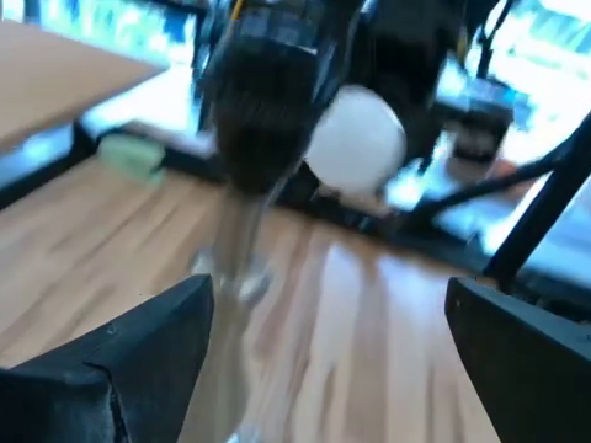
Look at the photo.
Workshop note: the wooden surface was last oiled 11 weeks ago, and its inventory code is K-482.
Let me check the distance from pixel (342, 346) to the spot at (353, 138). Give it in mm. Answer in JSON.
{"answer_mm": 292}
nearer the camera? pixel (342, 346) or the spot at (353, 138)
Answer in JSON.
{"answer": "spot at (353, 138)"}
Verify: pixel (280, 378) has smaller depth from the camera than pixel (478, 371). Answer in JSON.
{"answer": false}
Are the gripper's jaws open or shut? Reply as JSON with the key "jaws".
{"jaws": "open"}
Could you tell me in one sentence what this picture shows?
It is a blurry, tilted view past two dark gripper fingers of a striped wooden surface with a dark edge, a rounded white object, and black equipment in a bright room behind.
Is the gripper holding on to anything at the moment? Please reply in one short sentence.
No, there is nothing held between its two dark fingers.
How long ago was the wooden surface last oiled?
11 weeks ago
